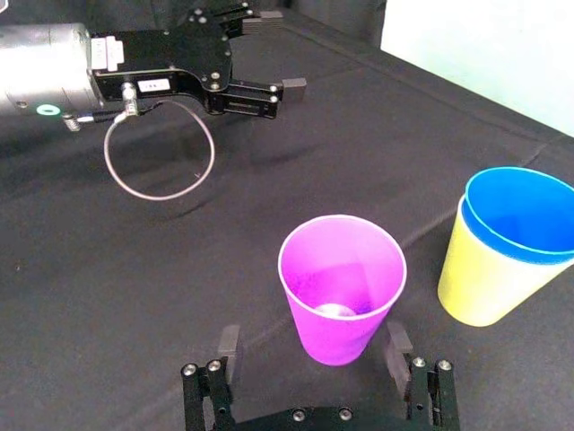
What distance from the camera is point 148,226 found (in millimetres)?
309

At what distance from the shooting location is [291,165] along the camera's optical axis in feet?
1.184

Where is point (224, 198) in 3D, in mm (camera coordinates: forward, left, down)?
(331, 62, -21)

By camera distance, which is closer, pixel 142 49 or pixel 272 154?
pixel 142 49

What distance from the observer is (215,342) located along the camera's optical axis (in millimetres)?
236

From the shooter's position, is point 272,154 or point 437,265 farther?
point 272,154

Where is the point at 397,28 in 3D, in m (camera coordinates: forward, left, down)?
(0.828, -0.253, -0.455)

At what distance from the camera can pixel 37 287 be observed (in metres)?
0.270

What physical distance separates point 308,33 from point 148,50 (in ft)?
1.403

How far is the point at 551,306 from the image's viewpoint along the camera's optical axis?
9.67 inches

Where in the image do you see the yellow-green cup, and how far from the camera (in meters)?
[474,284], 0.204 meters

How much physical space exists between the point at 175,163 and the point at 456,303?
290 millimetres

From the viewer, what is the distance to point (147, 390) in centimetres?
21.6

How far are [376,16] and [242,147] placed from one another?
1.669 ft

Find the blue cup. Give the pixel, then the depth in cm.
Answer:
[521, 211], 21.5 cm

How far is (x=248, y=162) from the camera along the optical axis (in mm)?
367

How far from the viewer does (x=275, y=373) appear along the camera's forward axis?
0.221 m

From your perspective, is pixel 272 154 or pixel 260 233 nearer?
pixel 260 233

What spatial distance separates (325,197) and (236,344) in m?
0.193

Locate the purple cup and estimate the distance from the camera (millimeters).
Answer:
(340, 284), 234 millimeters
